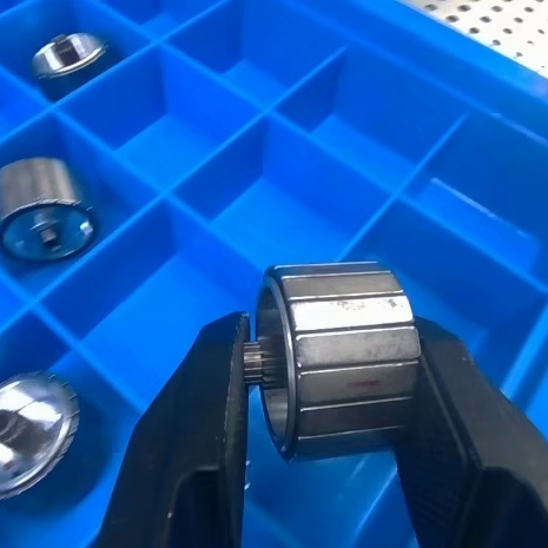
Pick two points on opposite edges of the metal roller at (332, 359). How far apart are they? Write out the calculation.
Actual size: about 3.4 cm
Edge pixels: (327, 264), (337, 455)
Size in pixels = sqrt((337 - 327)^2 + (455 - 264)^2) = 191 px
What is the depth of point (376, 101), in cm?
19.1
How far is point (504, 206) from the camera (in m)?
0.181
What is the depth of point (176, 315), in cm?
16.1
